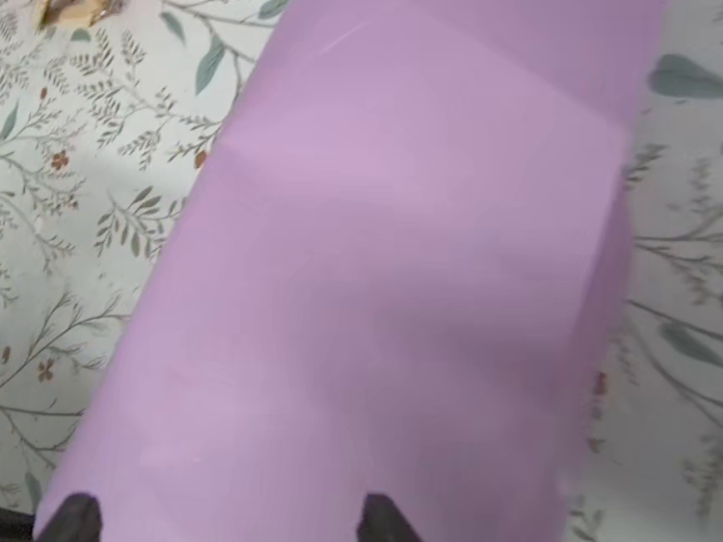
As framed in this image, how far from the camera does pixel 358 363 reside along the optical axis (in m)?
0.16

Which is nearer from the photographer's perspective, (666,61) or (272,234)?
(272,234)

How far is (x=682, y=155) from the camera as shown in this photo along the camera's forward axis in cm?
24.1

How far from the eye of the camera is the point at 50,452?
261 mm

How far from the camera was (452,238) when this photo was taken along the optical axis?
159 mm

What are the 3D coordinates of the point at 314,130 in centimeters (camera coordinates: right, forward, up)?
(-1.7, 17.9, 4.3)

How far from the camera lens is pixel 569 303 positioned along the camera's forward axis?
149mm

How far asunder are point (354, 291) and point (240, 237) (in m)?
0.04

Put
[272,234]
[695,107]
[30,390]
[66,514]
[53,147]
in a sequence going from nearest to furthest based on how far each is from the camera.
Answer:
[66,514] → [272,234] → [695,107] → [30,390] → [53,147]

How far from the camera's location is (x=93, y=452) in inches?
6.76

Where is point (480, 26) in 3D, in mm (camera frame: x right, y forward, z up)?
(32, 165, 66)

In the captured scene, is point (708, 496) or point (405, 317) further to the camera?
point (708, 496)

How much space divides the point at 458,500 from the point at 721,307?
0.419ft

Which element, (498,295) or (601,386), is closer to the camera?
(498,295)

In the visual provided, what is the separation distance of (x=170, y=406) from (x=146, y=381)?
1.2 centimetres

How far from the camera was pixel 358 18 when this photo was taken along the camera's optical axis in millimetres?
181

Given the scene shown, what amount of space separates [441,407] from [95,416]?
4.35 inches

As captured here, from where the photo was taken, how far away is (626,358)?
0.735 ft

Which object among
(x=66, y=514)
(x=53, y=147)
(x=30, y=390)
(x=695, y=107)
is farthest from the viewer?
(x=53, y=147)

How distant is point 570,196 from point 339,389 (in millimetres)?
74

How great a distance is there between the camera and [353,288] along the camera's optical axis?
0.16 m

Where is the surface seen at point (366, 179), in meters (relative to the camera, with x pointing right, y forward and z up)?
(0.000, 0.169, 0.026)

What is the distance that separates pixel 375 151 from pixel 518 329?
0.06 meters
